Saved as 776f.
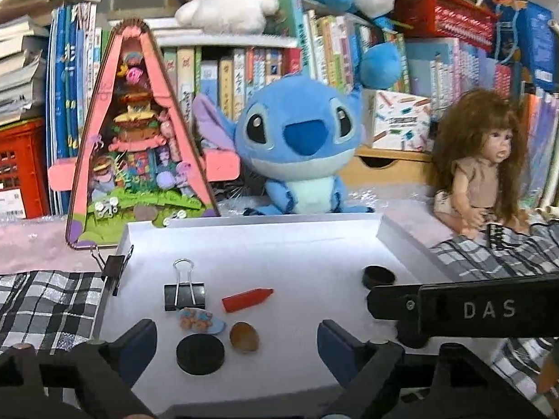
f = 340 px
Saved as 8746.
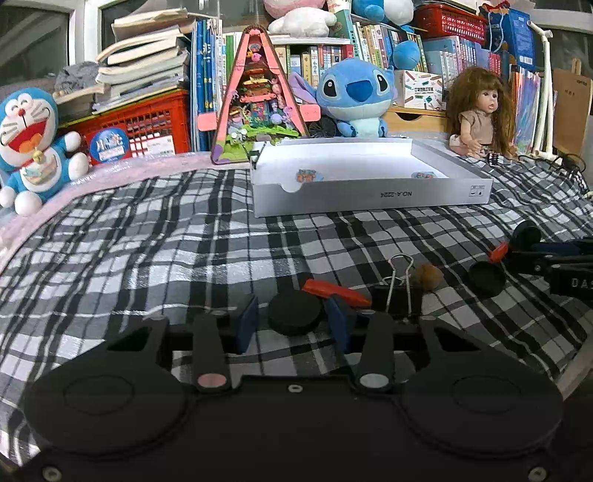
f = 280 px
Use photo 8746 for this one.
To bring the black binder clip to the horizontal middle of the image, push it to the left.
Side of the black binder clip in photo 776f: left.
